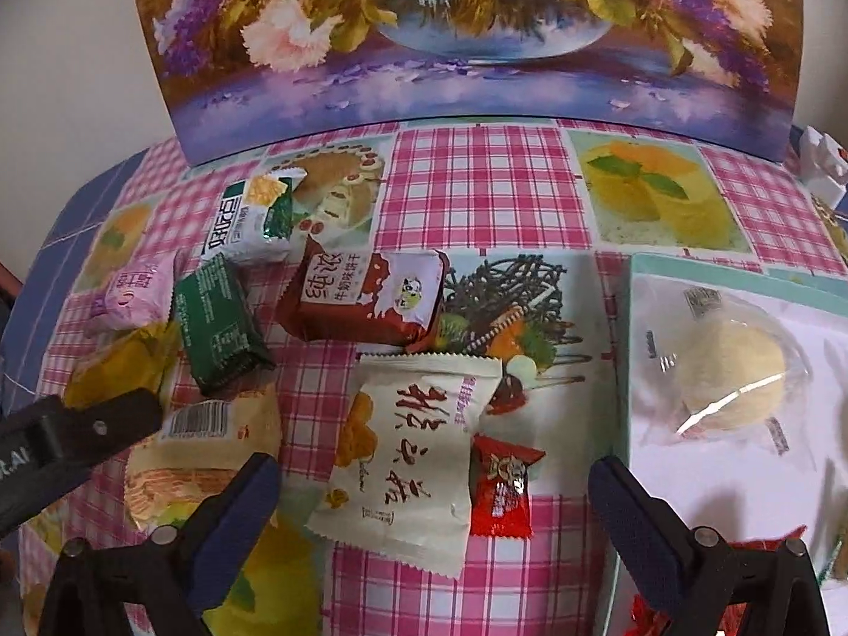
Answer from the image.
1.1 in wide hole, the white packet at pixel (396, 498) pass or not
Nope.
